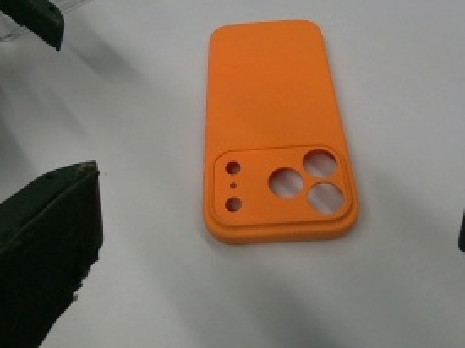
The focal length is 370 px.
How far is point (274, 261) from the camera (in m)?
0.172
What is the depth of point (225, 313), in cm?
16.1
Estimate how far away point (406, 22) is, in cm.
25.5
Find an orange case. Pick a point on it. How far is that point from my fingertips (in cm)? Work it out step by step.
Where the fingertips would meet: at (272, 173), depth: about 11.2 cm
Orange case: at (274, 134), depth: about 19.7 cm
Ahead = object depth - fingertip depth = 19.7 - 11.2 = 8.5 cm
Right of the fingertips: about 0.8 cm
Down from the fingertips: about -1.5 cm
Straight-line distance = sqrt(ahead^2 + right^2 + down^2) = sqrt(8.5^2 + 0.8^2 + (-1.5)^2) = 8.7 cm
